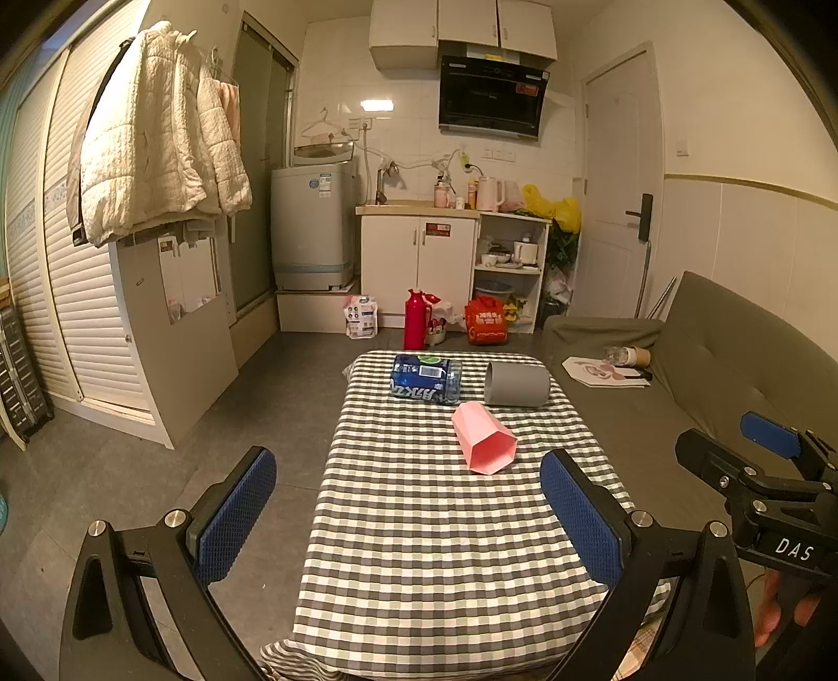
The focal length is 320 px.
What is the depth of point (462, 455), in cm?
41.9
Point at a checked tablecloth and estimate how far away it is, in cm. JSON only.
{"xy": [435, 545], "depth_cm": 29.5}
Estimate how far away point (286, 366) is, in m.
1.648
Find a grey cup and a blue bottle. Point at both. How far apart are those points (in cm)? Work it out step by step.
Grey cup: pixel (516, 385), depth ~ 49.3 cm
Blue bottle: pixel (427, 379), depth ~ 50.1 cm
Gap across the image ~ 14.3 cm
Depth gap = 50.1 - 49.3 = 0.8 cm
Total distance = sqrt(gap across the image**2 + depth gap**2) = sqrt(14.3**2 + 0.8**2) = 14.3 cm
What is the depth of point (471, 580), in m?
0.255
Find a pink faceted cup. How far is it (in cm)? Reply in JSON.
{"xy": [483, 438], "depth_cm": 36.4}
